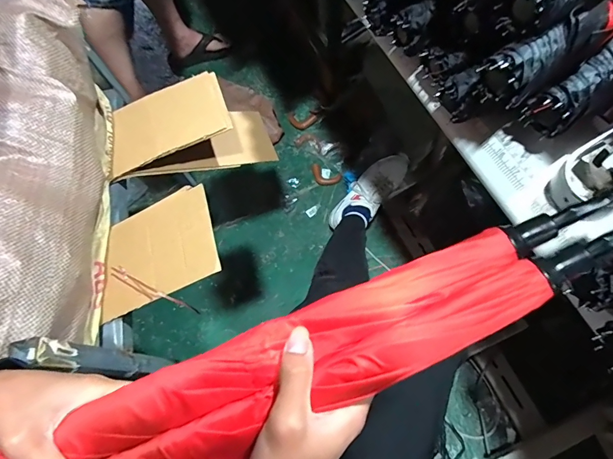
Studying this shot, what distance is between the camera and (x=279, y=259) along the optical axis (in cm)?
115.5

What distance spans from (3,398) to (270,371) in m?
0.228

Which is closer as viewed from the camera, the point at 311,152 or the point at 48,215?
the point at 48,215

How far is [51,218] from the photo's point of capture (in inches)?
20.65

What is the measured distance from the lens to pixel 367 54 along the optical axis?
1013 millimetres

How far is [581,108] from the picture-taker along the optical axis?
0.320 meters

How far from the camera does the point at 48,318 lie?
1.585 ft

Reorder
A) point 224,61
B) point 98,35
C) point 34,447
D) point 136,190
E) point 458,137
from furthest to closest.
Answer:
1. point 224,61
2. point 136,190
3. point 98,35
4. point 458,137
5. point 34,447

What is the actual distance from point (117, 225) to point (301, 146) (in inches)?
29.50

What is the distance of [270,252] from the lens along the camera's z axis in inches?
45.53

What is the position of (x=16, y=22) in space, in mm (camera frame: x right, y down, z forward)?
(-413, -297, 555)

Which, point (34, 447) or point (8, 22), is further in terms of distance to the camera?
point (8, 22)

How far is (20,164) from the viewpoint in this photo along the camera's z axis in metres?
0.532

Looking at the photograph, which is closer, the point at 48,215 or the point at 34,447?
the point at 34,447

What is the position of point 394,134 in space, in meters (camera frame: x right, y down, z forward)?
(0.274, -0.295, 1.140)

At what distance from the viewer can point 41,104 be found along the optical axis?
0.559 metres

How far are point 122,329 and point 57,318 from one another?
0.108 metres

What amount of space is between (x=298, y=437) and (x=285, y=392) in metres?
0.030

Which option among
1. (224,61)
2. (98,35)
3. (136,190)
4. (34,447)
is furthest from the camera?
(224,61)

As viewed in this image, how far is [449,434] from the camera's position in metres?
0.903

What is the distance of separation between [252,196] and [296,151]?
21.5cm

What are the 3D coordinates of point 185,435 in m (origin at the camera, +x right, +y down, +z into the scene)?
(-0.093, 0.159, 0.293)

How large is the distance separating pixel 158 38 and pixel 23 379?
147.7 centimetres
